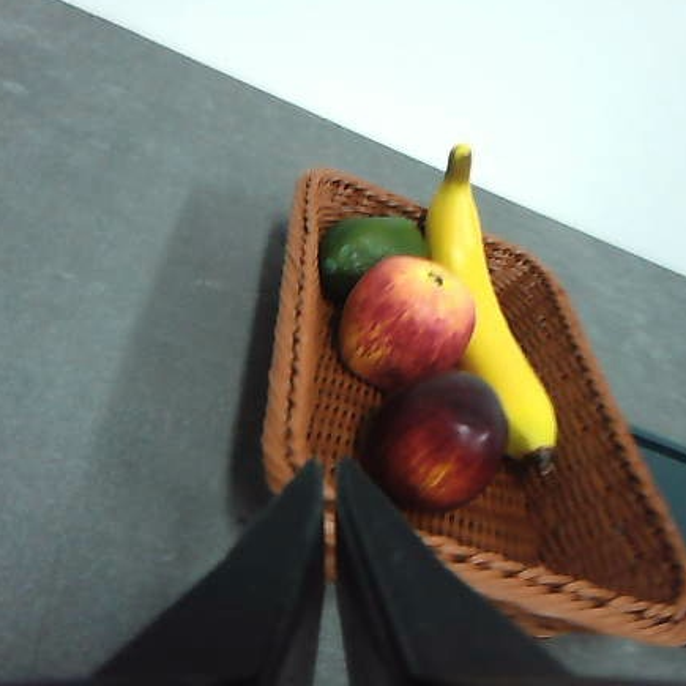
Query: Which side, right or left, should the arm veer to deliberately nudge the banana?
Result: right
Query: In the camera image, which way should you move to go from the banana toward the green fruit at column 368, row 248, right or left?
Result: left
